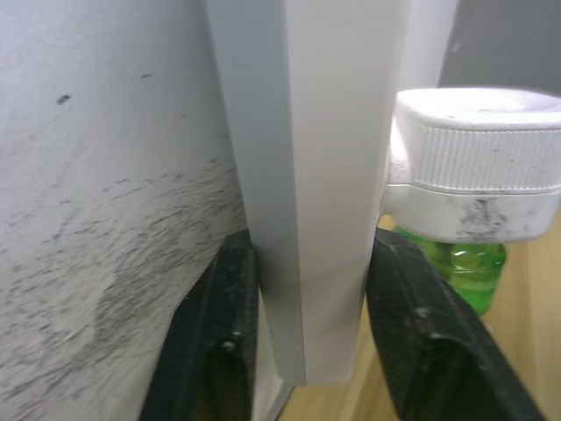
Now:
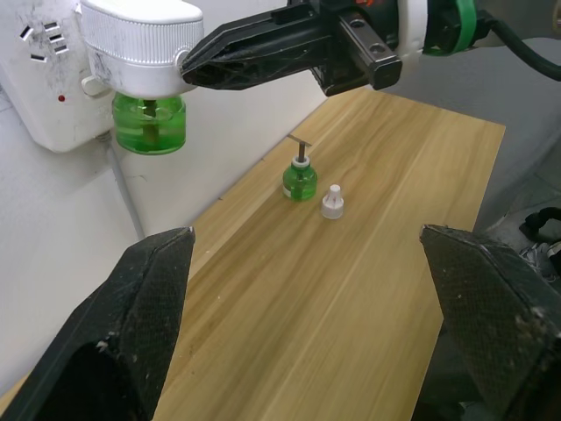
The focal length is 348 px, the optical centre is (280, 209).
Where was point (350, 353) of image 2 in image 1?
out of view
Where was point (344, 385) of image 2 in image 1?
out of view
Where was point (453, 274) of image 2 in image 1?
on the gripper
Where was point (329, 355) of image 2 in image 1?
out of view
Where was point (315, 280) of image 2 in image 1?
out of view
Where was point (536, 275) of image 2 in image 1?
on the gripper
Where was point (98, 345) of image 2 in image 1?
on the gripper
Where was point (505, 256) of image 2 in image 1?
on the gripper
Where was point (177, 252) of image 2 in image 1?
on the gripper
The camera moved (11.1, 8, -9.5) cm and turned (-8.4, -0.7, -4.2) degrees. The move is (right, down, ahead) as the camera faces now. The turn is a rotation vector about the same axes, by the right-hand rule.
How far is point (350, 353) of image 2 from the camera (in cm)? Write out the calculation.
Match in image 1: out of view, so can't triangulate
Depth ≈ 32.7 cm
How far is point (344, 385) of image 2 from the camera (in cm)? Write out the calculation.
Match in image 1: out of view, so can't triangulate
Depth ≈ 30.8 cm
